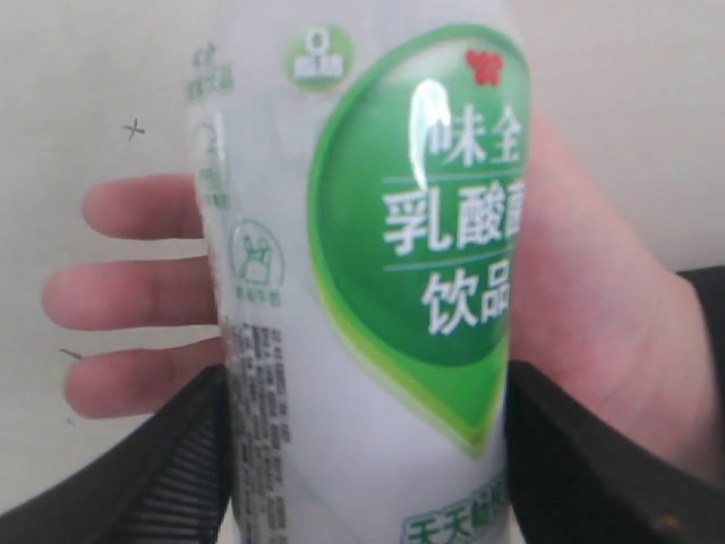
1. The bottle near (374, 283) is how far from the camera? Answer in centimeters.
8.3 cm
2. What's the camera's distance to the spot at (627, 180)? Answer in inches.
7.6 in
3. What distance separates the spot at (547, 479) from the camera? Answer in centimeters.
9.1 cm
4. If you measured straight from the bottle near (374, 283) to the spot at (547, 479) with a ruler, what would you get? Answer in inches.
1.7 in
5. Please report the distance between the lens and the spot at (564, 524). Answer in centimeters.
8.5 cm
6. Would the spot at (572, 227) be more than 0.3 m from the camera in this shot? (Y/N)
N
